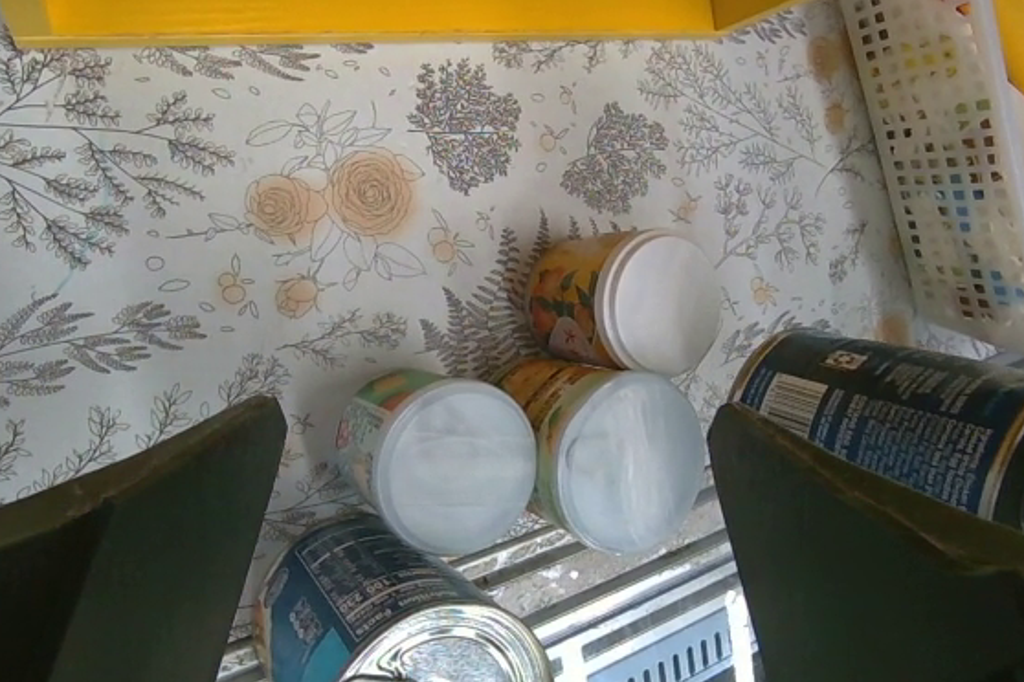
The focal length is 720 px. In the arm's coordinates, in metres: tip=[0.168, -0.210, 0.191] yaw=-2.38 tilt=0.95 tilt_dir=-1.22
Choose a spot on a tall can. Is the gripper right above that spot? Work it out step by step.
Tall can: pixel (388, 655)
Where the gripper would land: (290, 354)
Gap right in the image ~ 0.005 m
Gap up in the image ~ -0.086 m
Image right, in the arm's axes = (cos(yaw), sin(yaw)) = (cos(-2.38), sin(-2.38)) = (-0.724, -0.690)
Image up, in the arm's axes = (-sin(yaw), cos(yaw)) = (0.690, -0.724)
Move = gap right * image right + gap up * image up = 0.005 * (-0.724, -0.690) + (-0.086) * (0.690, -0.724) = (-0.063, 0.059) m
Goal = tip + move = (0.168, -0.210) + (-0.063, 0.059) = (0.105, -0.151) m
Distance to move = sqrt((-0.063)**2 + 0.059**2) = 0.086 m
Lined up (within 0.02 m)? 0.086 >= 0.02, so no
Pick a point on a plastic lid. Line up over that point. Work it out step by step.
Plastic lid: pixel (634, 442)
Where the gripper would land: (290, 354)
Gap right in the image ~ 0.117 m
Gap up in the image ~ -0.034 m
Image right, in the arm's axes = (cos(yaw), sin(yaw)) = (cos(-2.38), sin(-2.38)) = (-0.724, -0.690)
Image up, in the arm's axes = (-sin(yaw), cos(yaw)) = (0.690, -0.724)
Move = gap right * image right + gap up * image up = 0.117 * (-0.724, -0.690) + (-0.034) * (0.690, -0.724) = (-0.108, -0.056) m
Goal = tip + move = (0.168, -0.210) + (-0.108, -0.056) = (0.060, -0.266) m
Distance to move = sqrt((-0.108)**2 + (-0.056)**2) = 0.122 m
Already lined up (within 0.02 m)? 0.122 >= 0.02, so no
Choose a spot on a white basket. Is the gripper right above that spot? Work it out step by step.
White basket: pixel (923, 30)
Where the gripper would land: (290, 354)
Gap right in the image ~ 0.341 m
Gap up in the image ~ 0.179 m
Image right, in the arm's axes = (cos(yaw), sin(yaw)) = (cos(-2.38), sin(-2.38)) = (-0.724, -0.690)
Image up, in the arm's axes = (-sin(yaw), cos(yaw)) = (0.690, -0.724)
Move = gap right * image right + gap up * image up = 0.341 * (-0.724, -0.690) + 0.179 * (0.690, -0.724) = (-0.123, -0.365) m
Goal = tip + move = (0.168, -0.210) + (-0.123, -0.365) = (0.045, -0.575) m
Distance to move = sqrt((-0.123)**2 + (-0.365)**2) = 0.385 m
Lined up (within 0.02 m)? 0.385 >= 0.02, so no
